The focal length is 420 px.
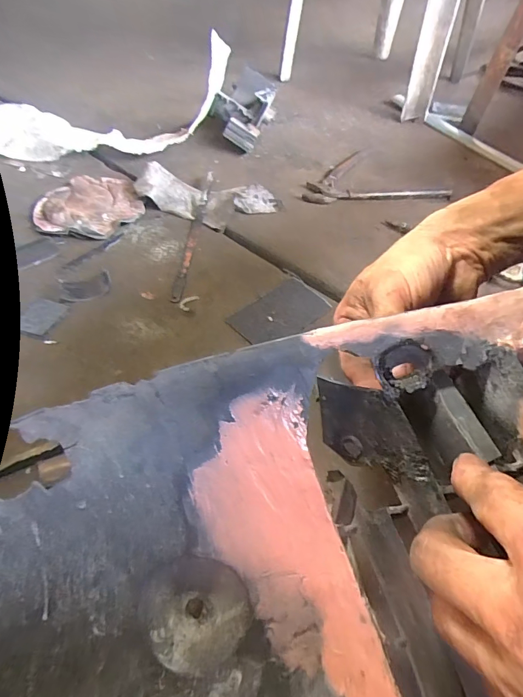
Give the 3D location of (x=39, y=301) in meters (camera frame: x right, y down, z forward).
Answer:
(-0.248, -0.053, 0.474)

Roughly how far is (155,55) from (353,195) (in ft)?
2.734

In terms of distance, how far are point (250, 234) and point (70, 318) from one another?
10.82 inches

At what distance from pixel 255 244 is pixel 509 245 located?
14.50 inches

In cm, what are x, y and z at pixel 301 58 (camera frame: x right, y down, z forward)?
(10.7, -76.9, 112.2)

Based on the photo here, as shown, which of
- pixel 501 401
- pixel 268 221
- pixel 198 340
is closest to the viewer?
pixel 501 401

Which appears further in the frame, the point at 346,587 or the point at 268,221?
the point at 268,221

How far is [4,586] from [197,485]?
0.128m

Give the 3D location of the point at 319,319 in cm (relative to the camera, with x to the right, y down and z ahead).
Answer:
(6.8, -3.4, 49.0)

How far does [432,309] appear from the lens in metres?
0.216

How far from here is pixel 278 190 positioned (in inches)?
27.56

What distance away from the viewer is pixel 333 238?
0.625m

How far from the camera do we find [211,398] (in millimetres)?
230

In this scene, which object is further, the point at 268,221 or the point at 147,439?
the point at 268,221

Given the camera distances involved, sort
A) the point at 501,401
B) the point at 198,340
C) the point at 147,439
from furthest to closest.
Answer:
the point at 198,340, the point at 147,439, the point at 501,401

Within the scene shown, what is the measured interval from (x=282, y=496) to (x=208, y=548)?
0.055m

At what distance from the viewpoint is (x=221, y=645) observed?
0.238m

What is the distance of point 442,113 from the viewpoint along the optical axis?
955 mm

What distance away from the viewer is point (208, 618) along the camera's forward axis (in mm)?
251

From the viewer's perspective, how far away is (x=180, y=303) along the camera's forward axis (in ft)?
1.625

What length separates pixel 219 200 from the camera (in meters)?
0.640

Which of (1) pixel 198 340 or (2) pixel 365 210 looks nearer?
(1) pixel 198 340

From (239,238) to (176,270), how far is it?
0.113 metres
